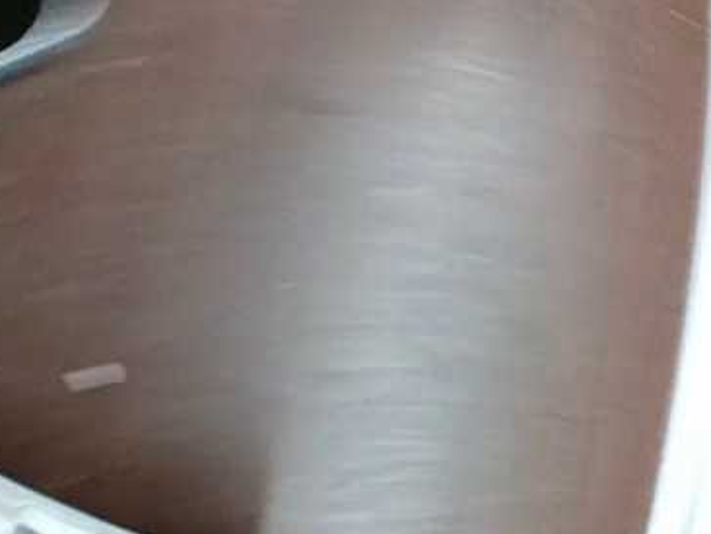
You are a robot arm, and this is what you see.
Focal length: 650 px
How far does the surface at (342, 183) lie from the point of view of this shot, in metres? 0.145 metres
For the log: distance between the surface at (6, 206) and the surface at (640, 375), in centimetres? 16.3 centimetres
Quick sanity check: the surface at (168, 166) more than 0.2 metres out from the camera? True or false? False
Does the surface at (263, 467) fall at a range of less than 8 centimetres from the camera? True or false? False
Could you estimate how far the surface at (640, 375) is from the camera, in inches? 6.6 inches
